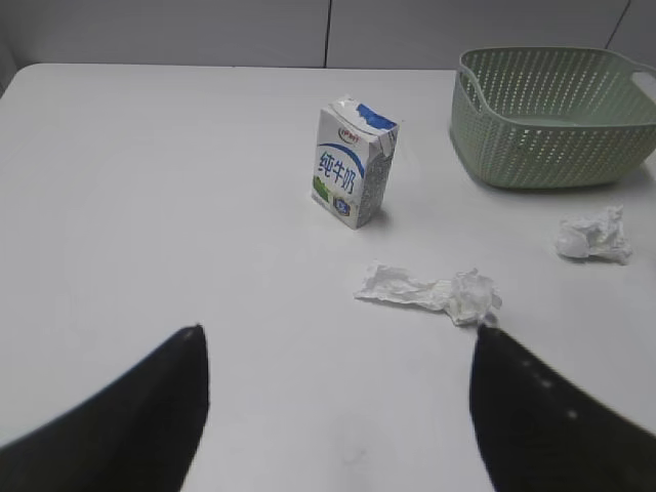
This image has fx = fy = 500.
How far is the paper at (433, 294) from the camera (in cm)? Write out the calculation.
Real size ≈ 10.6 cm
Edge pixels: (360, 290), (500, 299)
Size in the image = √((500 - 360)² + (299 - 290)²) = 140 px
Distance from the camera = focal length × real size / size in the image = 500 × 10.6 / 140 = 37.9 cm
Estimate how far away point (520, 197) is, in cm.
51.1
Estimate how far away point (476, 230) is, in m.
0.47
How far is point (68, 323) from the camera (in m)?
0.37
